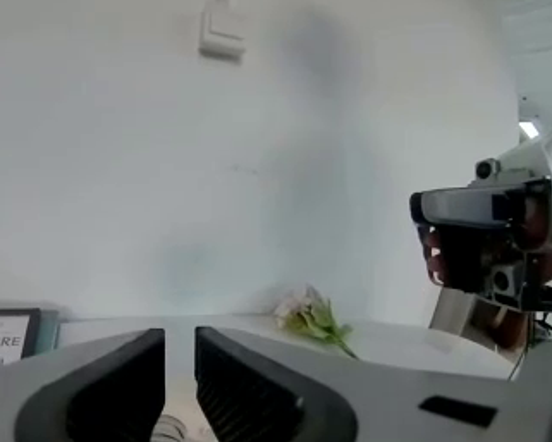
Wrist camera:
What depth would a depth sensor at the camera report for the spot at pixel (47, 98) in centimetres?
approx. 30.5 cm
What depth would a depth sensor at the camera report for the spot at pixel (356, 90) in centimetres?
approx. 65.5 cm
What depth would a depth sensor at the camera report for the spot at pixel (246, 81) in centimetres?
approx. 49.6 cm
What depth would a depth sensor at the camera report for the spot at pixel (45, 289) in centimetres?
approx. 35.9 cm
What depth would a depth sensor at the camera report for the spot at pixel (334, 131) in centimetres?
approx. 63.3 cm
What depth would a depth sensor at the camera report for the spot at pixel (389, 40) in centimetres?
approx. 70.6 cm
How far does the camera sit from the spot at pixel (243, 258) in centimetres?
approx. 56.2 cm
